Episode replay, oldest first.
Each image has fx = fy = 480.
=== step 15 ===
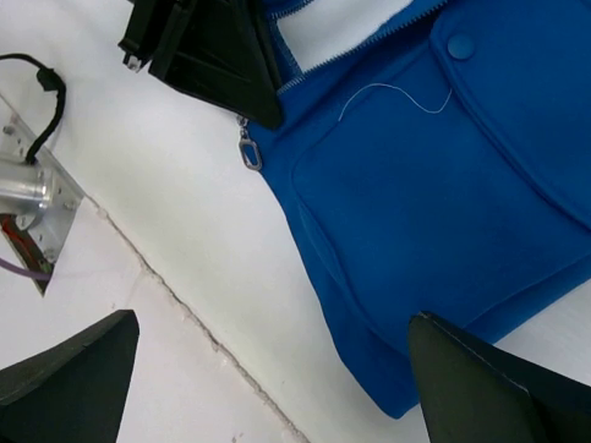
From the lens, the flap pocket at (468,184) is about 251 mm away.
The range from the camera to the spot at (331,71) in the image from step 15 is 297 mm.
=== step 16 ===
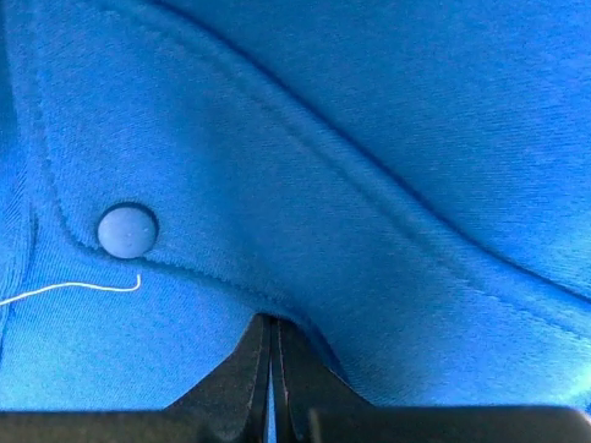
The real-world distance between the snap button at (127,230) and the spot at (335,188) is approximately 56 mm.
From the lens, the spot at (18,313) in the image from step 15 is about 539 mm away.
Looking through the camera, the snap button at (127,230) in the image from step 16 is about 127 mm away.
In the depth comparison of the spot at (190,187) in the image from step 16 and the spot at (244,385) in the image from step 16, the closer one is the spot at (244,385) in the image from step 16.
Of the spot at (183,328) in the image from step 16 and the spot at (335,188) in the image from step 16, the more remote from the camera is the spot at (183,328) in the image from step 16.
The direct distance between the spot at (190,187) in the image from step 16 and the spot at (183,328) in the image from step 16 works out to 45 mm.
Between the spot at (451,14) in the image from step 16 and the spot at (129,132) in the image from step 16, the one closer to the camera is the spot at (451,14) in the image from step 16.
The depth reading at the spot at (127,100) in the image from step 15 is 467 mm.
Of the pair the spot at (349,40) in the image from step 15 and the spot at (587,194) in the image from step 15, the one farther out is the spot at (349,40) in the image from step 15.
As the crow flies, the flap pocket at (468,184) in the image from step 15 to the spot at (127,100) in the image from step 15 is 345 mm.
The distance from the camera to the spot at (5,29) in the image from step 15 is 640 mm.
